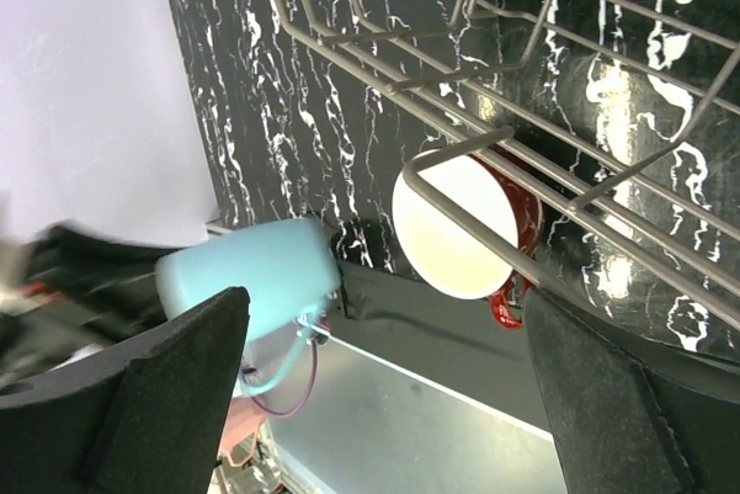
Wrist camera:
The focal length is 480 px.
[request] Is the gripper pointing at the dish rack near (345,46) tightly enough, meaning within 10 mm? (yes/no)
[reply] no
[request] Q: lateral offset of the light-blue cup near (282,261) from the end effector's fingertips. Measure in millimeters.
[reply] About 76 mm left.
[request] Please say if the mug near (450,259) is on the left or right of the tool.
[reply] Pretty sure it's right.
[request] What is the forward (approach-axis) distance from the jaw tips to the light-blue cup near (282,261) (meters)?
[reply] I'd say 0.128 m.
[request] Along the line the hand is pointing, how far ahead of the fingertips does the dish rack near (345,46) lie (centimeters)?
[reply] 18.0 cm along the approach axis.
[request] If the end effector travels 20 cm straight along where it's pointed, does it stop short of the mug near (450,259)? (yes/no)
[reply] no
